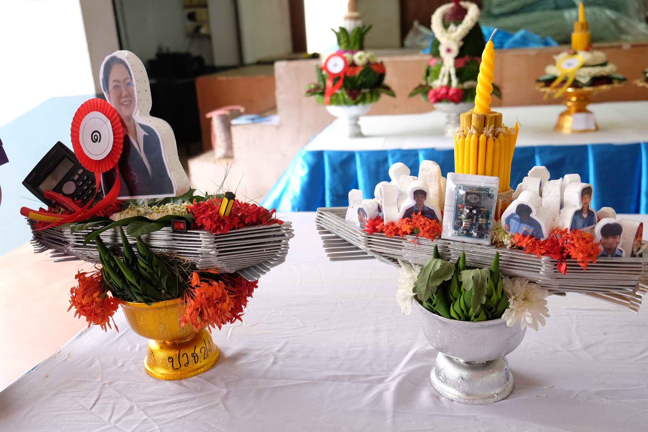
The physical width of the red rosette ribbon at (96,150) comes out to 2.8 inches.
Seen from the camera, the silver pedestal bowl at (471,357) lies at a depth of 40.1 inches.
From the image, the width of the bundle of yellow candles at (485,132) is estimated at 3.4 inches.
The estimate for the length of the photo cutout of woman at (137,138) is 8.5 inches.
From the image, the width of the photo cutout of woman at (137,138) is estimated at 4.0 inches.
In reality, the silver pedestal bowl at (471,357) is 7.1 inches wide.
